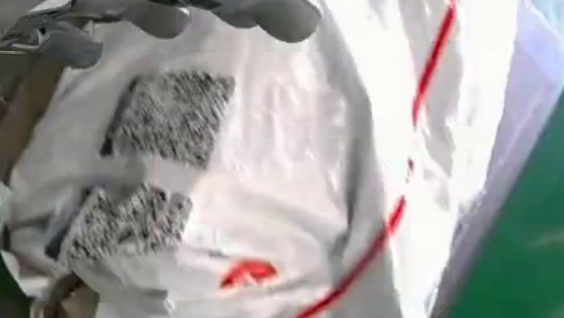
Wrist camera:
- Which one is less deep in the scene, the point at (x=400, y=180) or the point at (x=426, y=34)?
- The point at (x=400, y=180).
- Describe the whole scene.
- A crumpled white plastic bag fills most of the view, with two blurry black-and-white speckled patches on its left side and red markings, including a long curved line. Shiny grey gripper parts show at the top left. There is a green area at the right edge.
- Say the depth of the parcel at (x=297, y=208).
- 7.6in.
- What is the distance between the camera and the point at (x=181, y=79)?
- 7.4in.
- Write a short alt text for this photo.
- Crumpled white bag with red markings near a gripper
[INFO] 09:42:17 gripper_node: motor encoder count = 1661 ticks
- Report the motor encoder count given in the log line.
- The motor encoder count is 1661 ticks.
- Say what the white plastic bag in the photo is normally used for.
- Holding or shipping goods
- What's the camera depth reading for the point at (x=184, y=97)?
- 7.3in.
